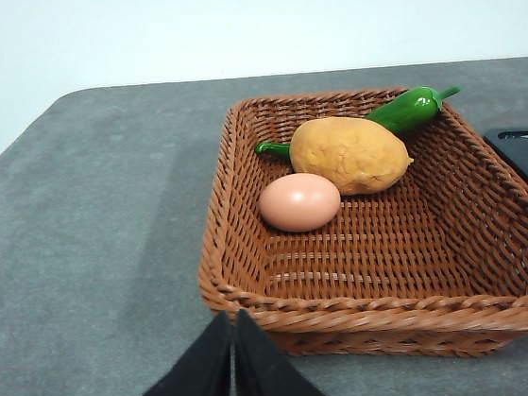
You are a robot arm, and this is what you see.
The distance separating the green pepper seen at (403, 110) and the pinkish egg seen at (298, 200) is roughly 144 mm.
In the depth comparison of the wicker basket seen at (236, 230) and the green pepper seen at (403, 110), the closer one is the wicker basket.
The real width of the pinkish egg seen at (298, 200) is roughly 59 mm.
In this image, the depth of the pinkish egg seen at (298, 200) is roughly 302 mm.
